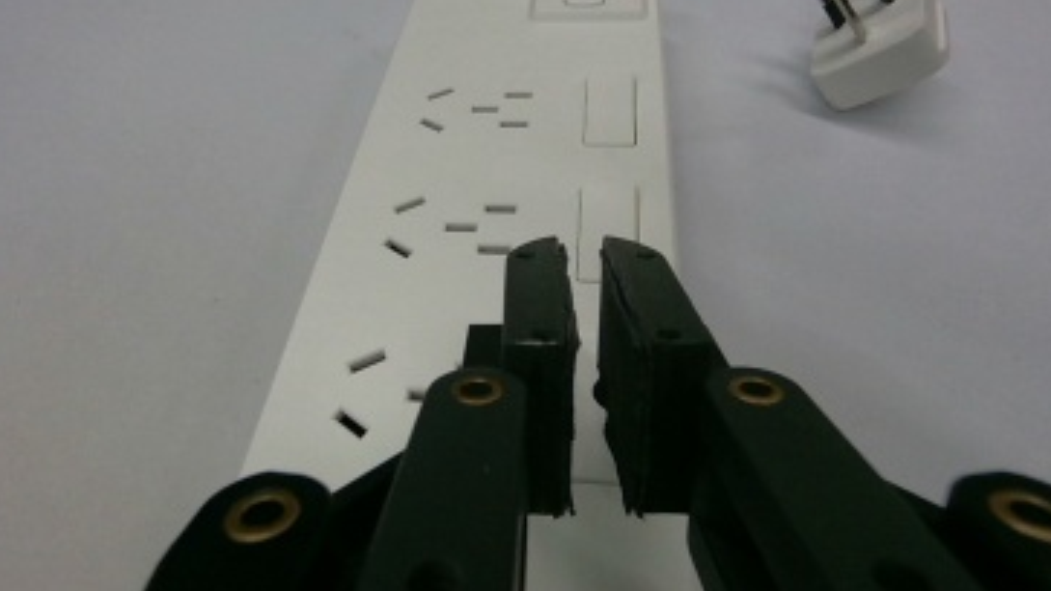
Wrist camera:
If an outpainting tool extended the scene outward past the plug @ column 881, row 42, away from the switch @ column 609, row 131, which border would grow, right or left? right
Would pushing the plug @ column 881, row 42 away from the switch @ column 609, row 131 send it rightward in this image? yes
